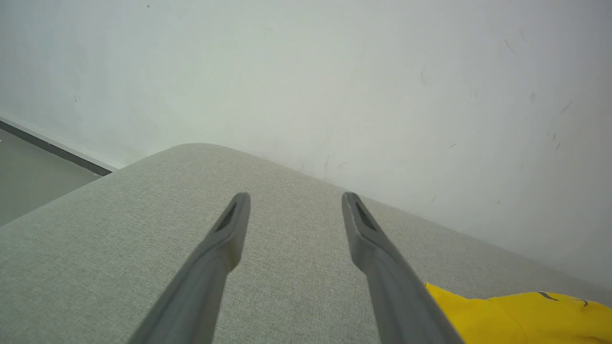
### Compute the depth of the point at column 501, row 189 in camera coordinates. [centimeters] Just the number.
50.0

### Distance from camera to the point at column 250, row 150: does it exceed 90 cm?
Nope.

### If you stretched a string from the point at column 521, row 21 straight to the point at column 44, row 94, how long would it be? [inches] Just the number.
52.6

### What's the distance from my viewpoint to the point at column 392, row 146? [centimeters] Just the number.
52.8

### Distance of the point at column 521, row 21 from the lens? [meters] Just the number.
0.383

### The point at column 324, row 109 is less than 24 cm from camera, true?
Nope.

